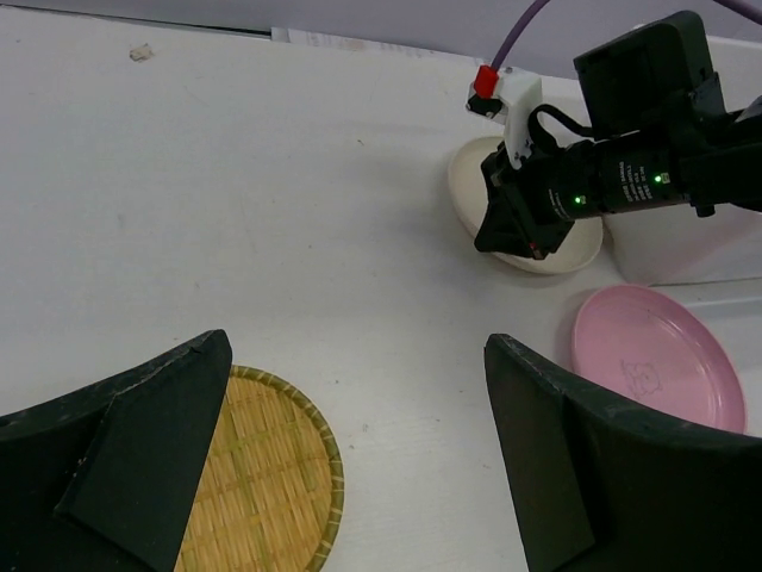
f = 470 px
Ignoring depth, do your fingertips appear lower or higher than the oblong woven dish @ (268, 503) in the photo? higher
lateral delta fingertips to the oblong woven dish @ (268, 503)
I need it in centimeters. left: 6.9 centimeters
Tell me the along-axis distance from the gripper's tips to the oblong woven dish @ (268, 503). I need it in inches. approximately 0.4 inches
